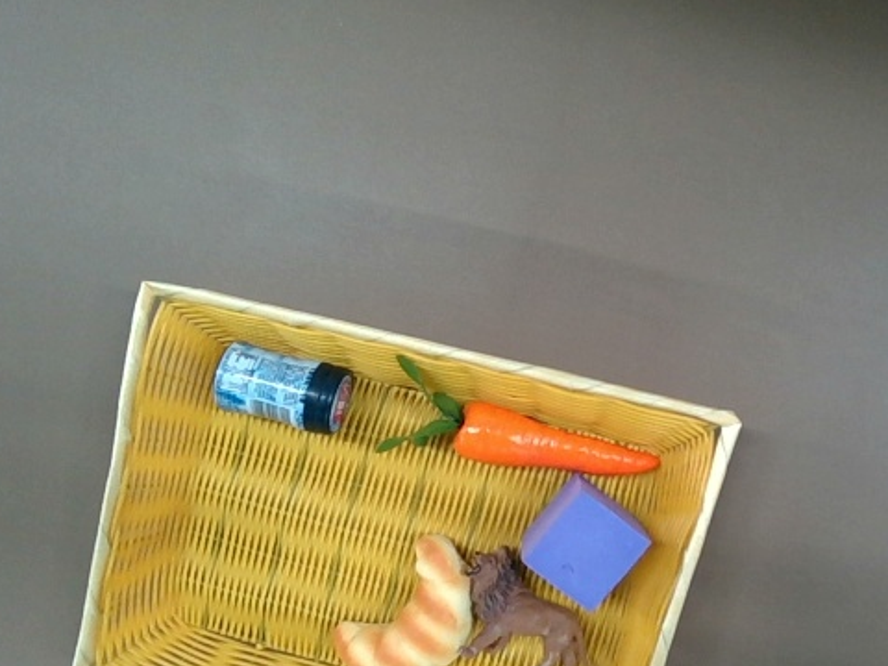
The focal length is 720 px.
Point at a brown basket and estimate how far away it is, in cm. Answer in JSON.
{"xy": [250, 535], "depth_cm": 52.5}
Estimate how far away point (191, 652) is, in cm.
51.6
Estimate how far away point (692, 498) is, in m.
0.475
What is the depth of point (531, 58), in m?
0.494
